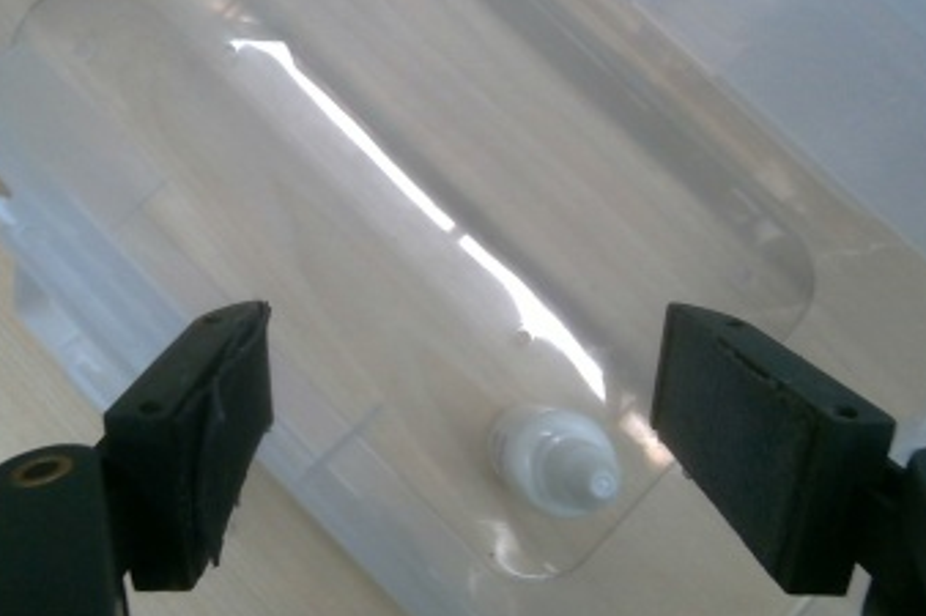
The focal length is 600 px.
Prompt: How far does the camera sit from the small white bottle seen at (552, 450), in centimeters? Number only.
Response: 21.8

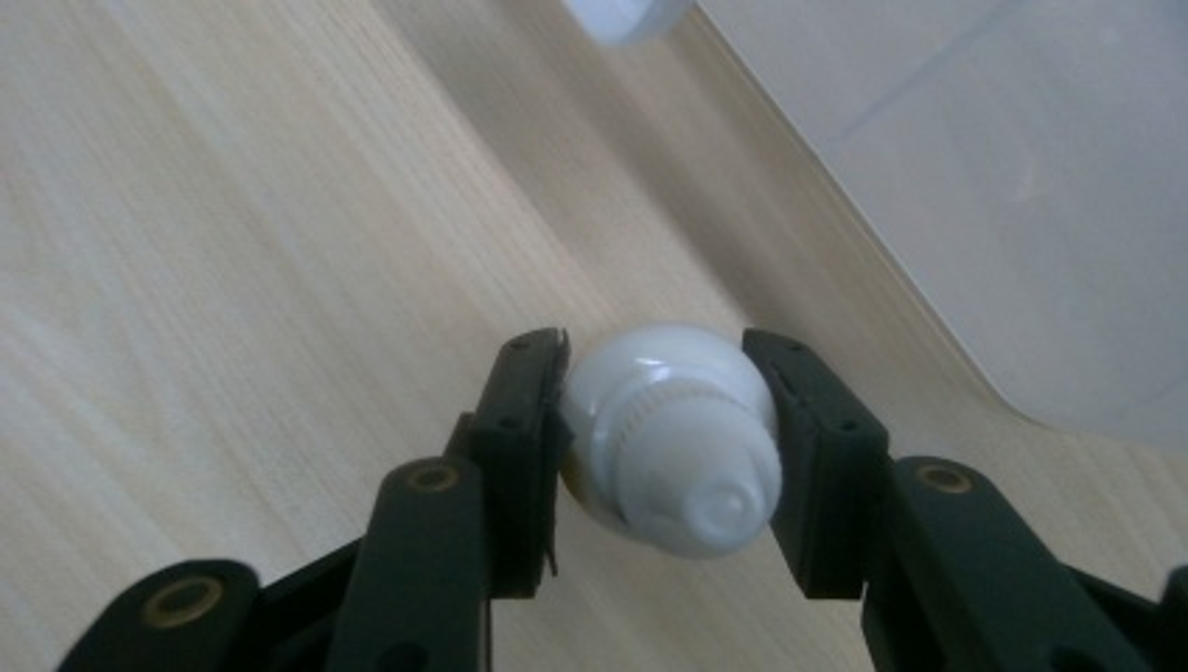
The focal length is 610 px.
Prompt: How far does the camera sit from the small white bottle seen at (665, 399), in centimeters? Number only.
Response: 7.6

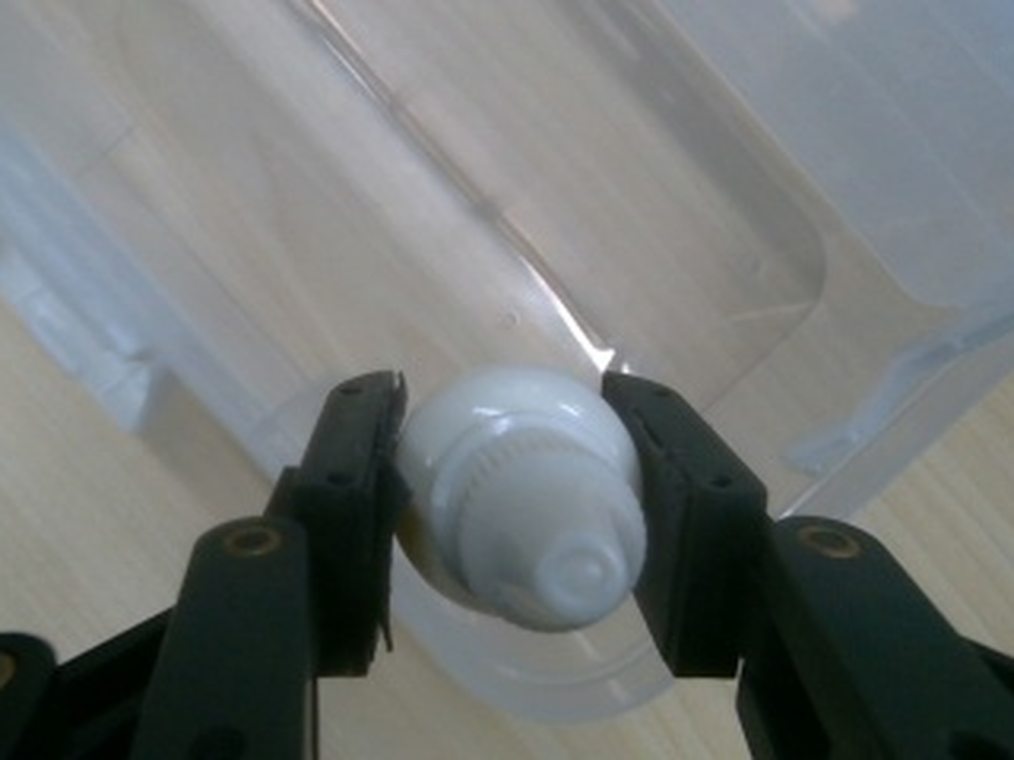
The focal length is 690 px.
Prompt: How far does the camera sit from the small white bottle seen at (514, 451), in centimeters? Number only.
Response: 7.7

